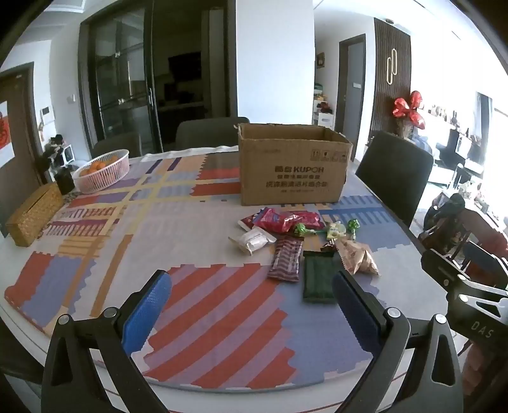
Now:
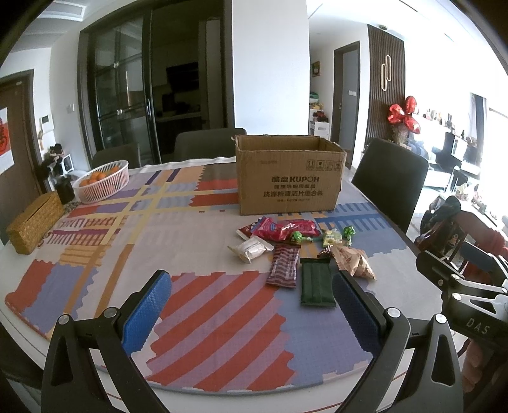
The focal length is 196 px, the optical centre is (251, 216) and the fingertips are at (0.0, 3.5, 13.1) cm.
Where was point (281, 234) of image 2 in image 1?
[284, 226]
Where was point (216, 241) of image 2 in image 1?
[217, 231]
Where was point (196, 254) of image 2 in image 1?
[196, 245]
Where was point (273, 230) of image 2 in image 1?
[276, 222]
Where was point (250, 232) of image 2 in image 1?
[252, 223]
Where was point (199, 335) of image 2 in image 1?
[198, 329]
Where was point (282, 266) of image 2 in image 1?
[284, 259]
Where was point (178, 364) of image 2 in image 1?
[176, 359]
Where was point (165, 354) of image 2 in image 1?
[163, 349]
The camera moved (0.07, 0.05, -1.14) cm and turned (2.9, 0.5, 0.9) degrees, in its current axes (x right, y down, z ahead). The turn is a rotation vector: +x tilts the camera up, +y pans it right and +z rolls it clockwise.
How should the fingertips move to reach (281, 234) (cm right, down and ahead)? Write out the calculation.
Same point in image 1: (284, 226)
Lens distortion: small
With the camera's turn undone = (284, 226) rotated by (-2.9, -0.5, -0.9) degrees = (283, 235)
Disparity in x = 283 - 281 = 2 px, too small to triangulate
Estimated depth ≈ 33.8 cm
Right of the camera ≈ 5.2 cm
Down from the camera ≈ 3.3 cm
Offset = (right, down, depth) - fingertips = (5.2, 3.3, 33.8) - (0.0, 3.5, 13.1) = (5.2, -0.2, 20.7) cm
Between the fingers? no
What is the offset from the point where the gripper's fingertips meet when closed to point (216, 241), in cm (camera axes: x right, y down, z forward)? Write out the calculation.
Same point in image 1: (217, 231)
Lens distortion: small
With the camera's turn undone = (217, 231) rotated by (-2.9, -0.5, -0.9) degrees = (215, 242)
Disparity in x = 215 - 216 = -1 px, too small to triangulate
Estimated depth ≈ 36.9 cm
Right of the camera ≈ -6.8 cm
Down from the camera ≈ 4.8 cm
Offset = (right, down, depth) - fingertips = (-6.8, 4.8, 36.9) - (0.0, 3.5, 13.1) = (-6.8, 1.3, 23.8) cm
Between the fingers? no
